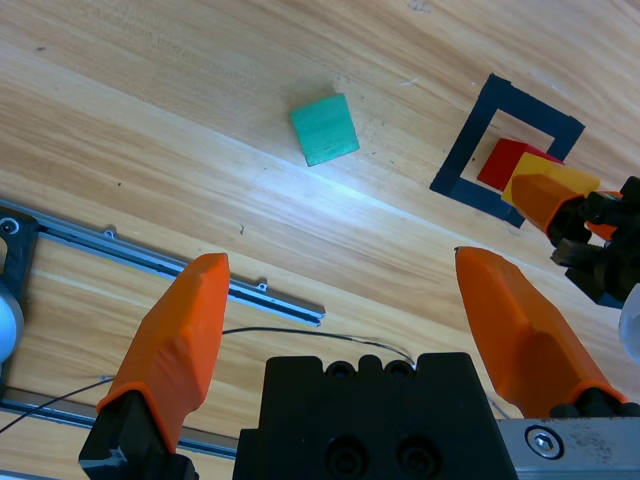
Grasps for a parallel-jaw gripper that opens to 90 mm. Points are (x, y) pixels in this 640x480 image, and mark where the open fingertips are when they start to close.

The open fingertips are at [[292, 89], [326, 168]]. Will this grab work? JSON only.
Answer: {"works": true}

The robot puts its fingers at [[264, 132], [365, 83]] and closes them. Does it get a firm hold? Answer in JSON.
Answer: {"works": true}

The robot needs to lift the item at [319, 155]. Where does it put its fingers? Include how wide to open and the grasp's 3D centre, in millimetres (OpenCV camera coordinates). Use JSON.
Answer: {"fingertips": [[283, 140], [359, 113]], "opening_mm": 62, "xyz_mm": [2, -90, 304]}

